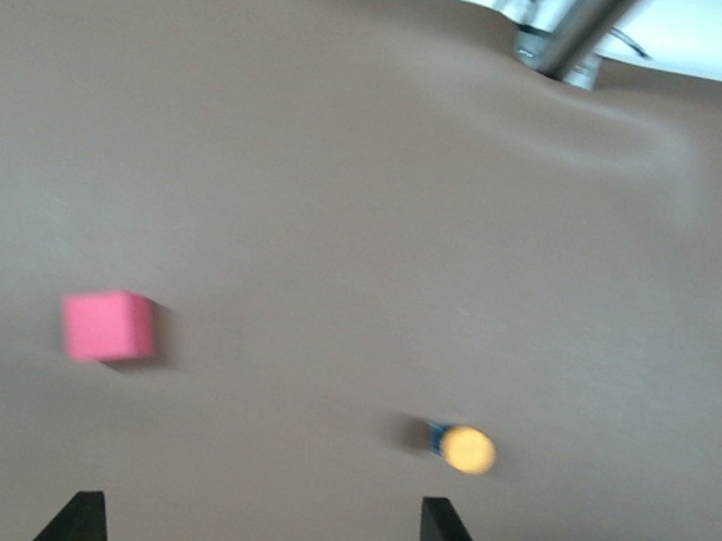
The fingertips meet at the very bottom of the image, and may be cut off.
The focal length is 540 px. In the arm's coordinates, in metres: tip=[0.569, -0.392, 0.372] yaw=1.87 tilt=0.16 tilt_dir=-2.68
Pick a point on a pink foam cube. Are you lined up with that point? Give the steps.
Pink foam cube: pixel (107, 324)
Where the gripper would land: (299, 412)
Error right in the picture: about -0.174 m
Error up in the picture: about 0.087 m
Picture right, in the arm's axes = (cos(yaw), sin(yaw)) = (cos(1.87), sin(1.87)) = (-0.295, 0.956)
Picture up, in the arm's axes = (-sin(yaw), cos(yaw)) = (-0.956, -0.295)
Move = error right * picture right + error up * picture up = -0.174 * (-0.295, 0.956) + 0.087 * (-0.956, -0.295) = (-0.032, -0.192) m
Goal = tip + move = (0.569, -0.392) + (-0.032, -0.192) = (0.537, -0.584) m
Distance to move = sqrt((-0.032)^2 + (-0.192)^2) = 0.195 m
Lined up (within 0.02 m)? 0.195 >= 0.02, so no
